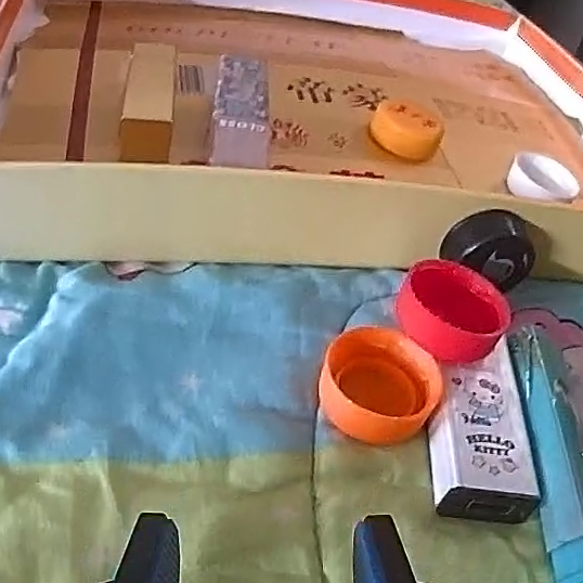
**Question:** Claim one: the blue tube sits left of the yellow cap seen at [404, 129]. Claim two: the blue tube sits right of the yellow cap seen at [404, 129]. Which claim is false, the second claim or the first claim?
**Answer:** the first claim

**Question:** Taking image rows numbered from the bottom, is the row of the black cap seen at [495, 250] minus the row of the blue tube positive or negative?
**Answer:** positive

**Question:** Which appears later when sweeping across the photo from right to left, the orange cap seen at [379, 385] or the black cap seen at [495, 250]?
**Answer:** the orange cap

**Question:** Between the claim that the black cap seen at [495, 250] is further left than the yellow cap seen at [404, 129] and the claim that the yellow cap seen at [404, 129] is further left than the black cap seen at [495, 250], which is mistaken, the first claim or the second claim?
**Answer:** the first claim

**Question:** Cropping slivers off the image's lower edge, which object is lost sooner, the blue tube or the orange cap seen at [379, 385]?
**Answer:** the blue tube

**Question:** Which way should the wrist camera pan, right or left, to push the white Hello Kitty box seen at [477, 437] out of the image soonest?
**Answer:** left

